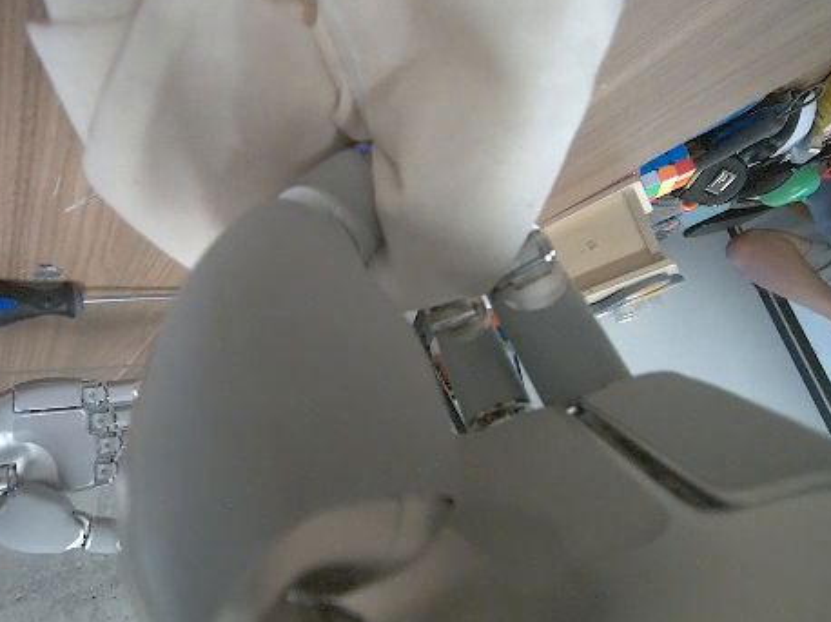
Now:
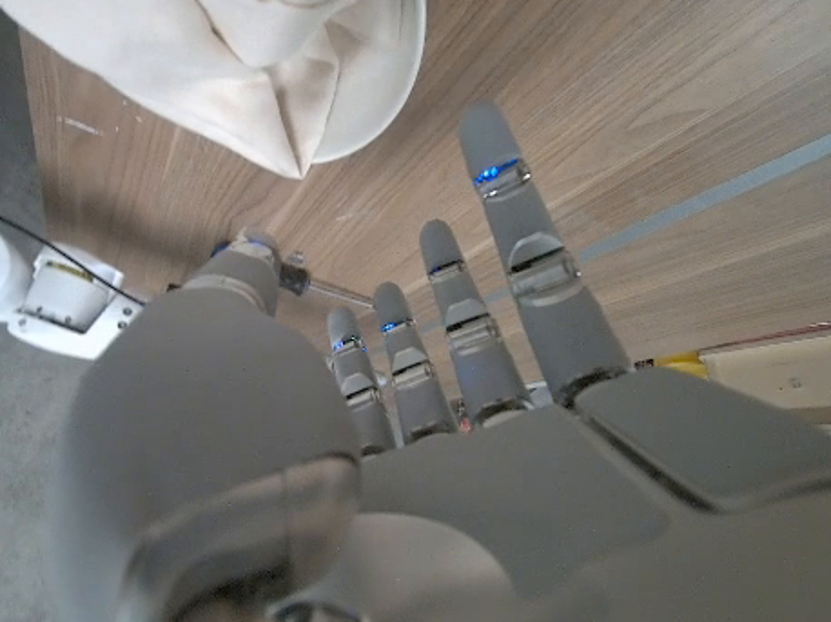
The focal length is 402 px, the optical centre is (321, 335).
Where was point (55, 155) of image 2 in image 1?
out of view
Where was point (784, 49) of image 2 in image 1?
out of view
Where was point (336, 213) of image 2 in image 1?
[58, 206]
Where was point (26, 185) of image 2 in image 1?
out of view
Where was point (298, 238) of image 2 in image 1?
[30, 247]
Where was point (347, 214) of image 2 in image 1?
[75, 205]
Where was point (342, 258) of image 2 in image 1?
[106, 255]
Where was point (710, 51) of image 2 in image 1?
out of view
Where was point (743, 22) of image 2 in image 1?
out of view
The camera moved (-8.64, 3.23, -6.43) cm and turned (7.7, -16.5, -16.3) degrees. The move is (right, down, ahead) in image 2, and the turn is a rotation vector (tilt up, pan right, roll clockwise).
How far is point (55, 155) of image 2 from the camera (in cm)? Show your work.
Match in image 1: out of view, so can't triangulate
Depth ≈ 37.8 cm
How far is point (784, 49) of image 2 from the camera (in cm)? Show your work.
Match in image 1: out of view, so can't triangulate
Depth ≈ 22.1 cm
